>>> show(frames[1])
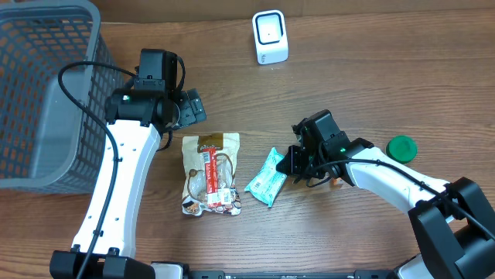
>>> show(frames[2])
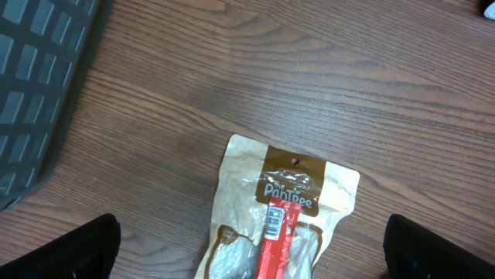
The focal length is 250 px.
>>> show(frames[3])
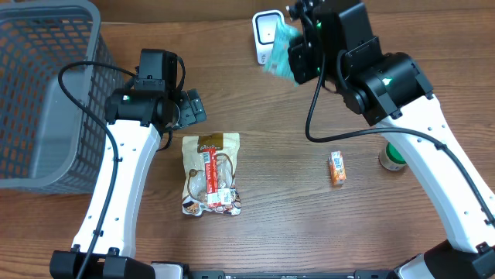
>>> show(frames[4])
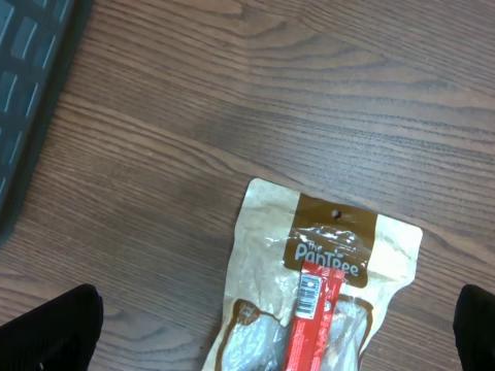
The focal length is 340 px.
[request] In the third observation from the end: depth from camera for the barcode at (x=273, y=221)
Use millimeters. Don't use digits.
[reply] two hundred fifty-seven millimetres
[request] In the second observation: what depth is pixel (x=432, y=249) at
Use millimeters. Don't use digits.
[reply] seventy-one millimetres
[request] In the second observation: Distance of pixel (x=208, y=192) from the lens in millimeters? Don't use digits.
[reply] two hundred ninety millimetres
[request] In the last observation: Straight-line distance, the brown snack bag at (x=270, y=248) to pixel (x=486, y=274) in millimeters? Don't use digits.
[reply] one hundred ninety-two millimetres
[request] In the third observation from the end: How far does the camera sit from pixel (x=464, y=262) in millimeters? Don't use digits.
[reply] sixty-two millimetres
